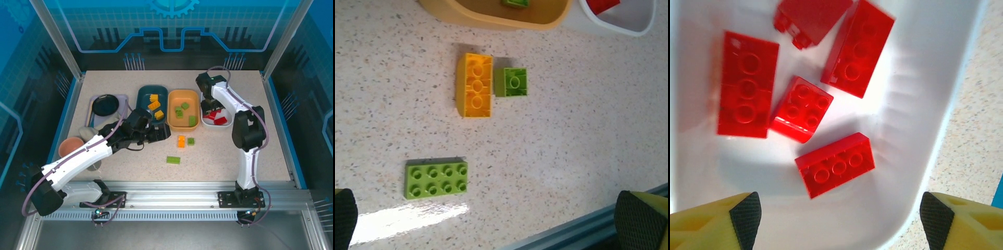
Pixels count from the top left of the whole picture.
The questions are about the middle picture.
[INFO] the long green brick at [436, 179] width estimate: 32 mm.
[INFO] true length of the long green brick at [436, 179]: 63 mm.
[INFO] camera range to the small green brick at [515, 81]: 311 mm.
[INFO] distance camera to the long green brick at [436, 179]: 270 mm.
